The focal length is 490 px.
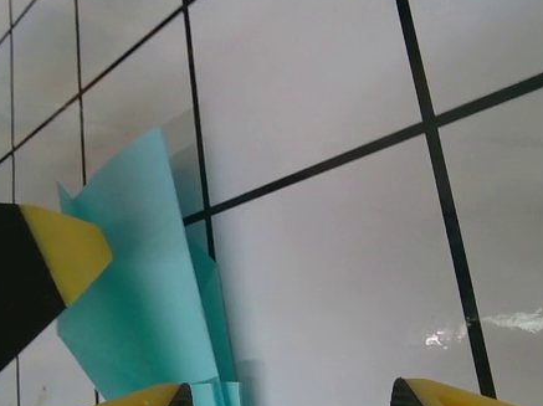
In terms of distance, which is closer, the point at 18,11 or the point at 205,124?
the point at 205,124

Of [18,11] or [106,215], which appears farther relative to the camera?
[18,11]

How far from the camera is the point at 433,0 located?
0.15m

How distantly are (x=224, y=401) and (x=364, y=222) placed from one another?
0.283ft

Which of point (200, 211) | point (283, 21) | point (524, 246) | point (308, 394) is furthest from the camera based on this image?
point (200, 211)

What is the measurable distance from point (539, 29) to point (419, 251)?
0.07 meters

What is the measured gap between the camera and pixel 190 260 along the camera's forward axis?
7.64 inches

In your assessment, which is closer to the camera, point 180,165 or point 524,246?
point 524,246

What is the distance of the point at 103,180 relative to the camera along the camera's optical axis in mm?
224

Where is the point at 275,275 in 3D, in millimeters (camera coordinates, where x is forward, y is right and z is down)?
(178, 1, 26)

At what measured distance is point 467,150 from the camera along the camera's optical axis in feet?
0.45

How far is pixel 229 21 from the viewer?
21.0 cm

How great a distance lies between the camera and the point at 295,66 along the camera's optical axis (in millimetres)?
182

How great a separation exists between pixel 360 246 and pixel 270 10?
0.10 metres

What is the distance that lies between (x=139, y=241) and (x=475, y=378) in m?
0.14

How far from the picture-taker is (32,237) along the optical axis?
6.06 inches

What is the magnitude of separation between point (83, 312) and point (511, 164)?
180mm

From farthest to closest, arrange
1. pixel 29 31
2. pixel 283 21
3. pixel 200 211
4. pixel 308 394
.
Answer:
1. pixel 29 31
2. pixel 200 211
3. pixel 283 21
4. pixel 308 394

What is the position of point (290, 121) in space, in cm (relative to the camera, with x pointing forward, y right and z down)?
(18.1, 0.7, -3.0)

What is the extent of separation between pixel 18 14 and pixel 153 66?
200 mm

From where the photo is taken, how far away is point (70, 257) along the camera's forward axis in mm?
164

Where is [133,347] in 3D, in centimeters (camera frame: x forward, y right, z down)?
(20.7, -5.9, 6.1)

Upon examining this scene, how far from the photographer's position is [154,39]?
0.25 meters
